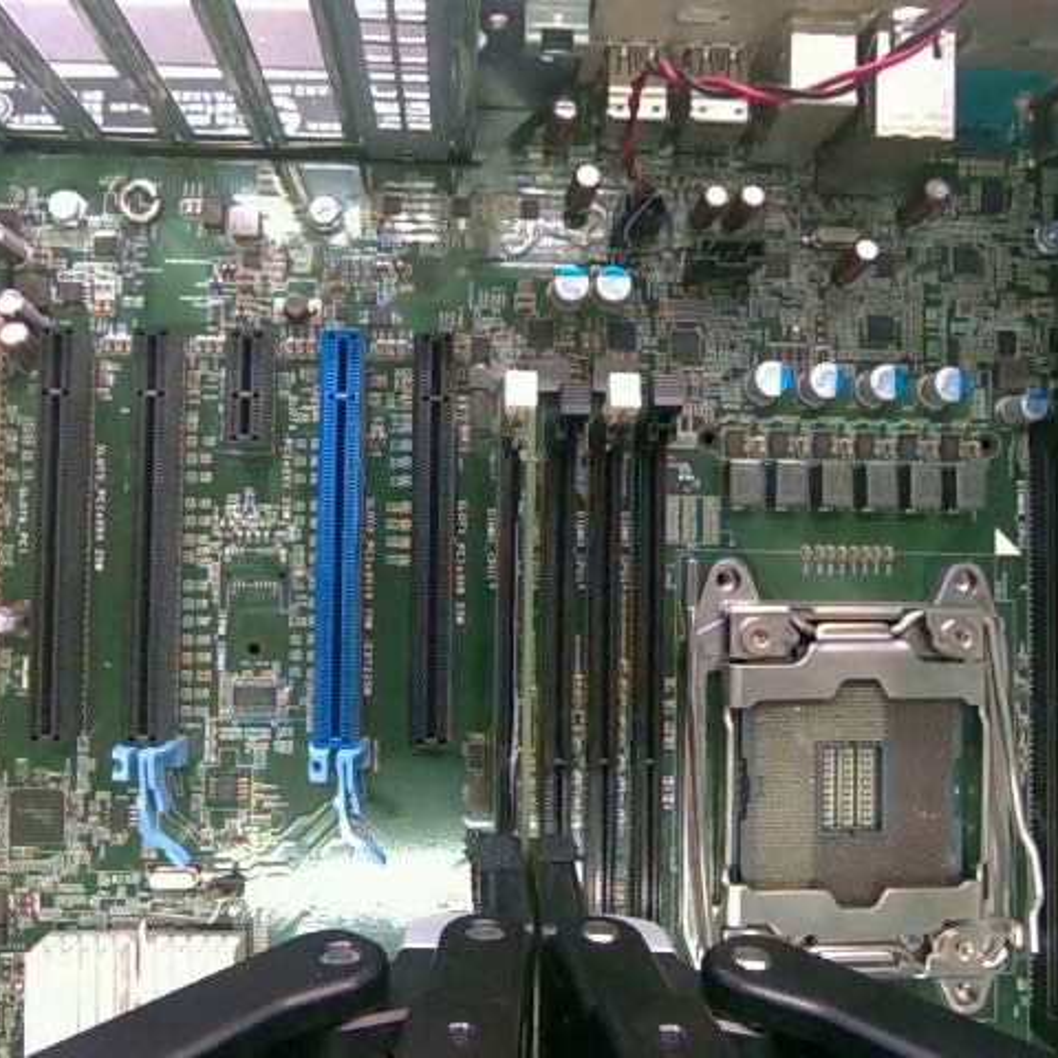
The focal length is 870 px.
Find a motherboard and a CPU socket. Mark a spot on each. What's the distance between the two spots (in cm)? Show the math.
Motherboard: at (426, 508), depth ≈ 19.5 cm
CPU socket: at (851, 805), depth ≈ 19.5 cm
Difference in the image plane ≈ 11.7 cm
Depth difference = 19.5 - 19.5 = 0.0 cm
Straight-line distance = √(difference in the image plane² + depth difference²) = √(11.7² + 0.0²) = 11.7 cm
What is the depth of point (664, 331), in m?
0.200
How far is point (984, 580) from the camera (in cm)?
20.1
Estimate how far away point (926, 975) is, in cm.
19.3
